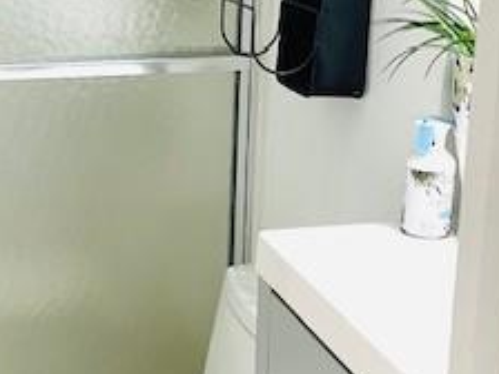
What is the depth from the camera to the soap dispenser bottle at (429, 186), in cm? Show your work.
Edges: (437, 117), (425, 240)
Physical span across the view ≈ 17.6 cm
Span in the image = sqrt((437 - 425)^2 + (240 - 117)^2) = 124 px
Focal length ≈ 1070 px
Distance from the camera = focal length * physical span / span in the image = 1070 * 17.6 / 124 = 151.9 cm
